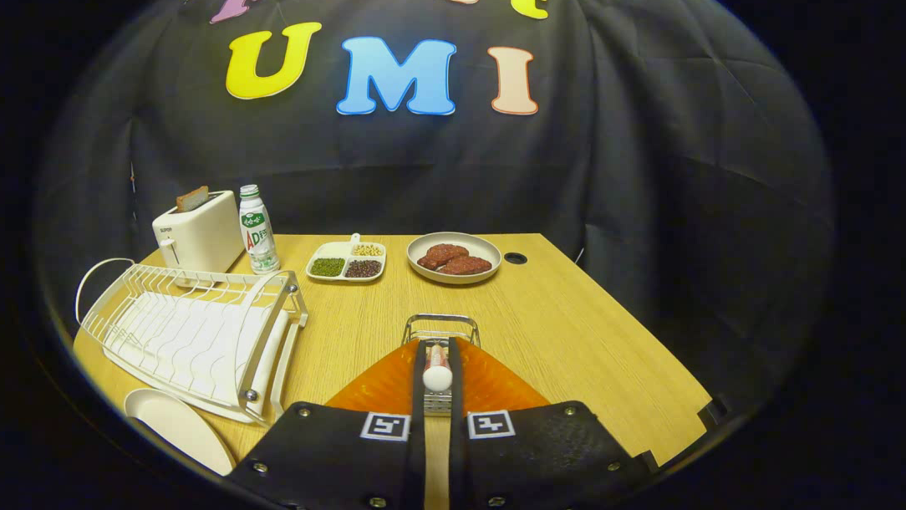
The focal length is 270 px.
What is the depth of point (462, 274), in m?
0.508
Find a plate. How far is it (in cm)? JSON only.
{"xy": [483, 250], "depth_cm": 60.6}
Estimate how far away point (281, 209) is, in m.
0.730
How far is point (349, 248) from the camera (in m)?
0.587
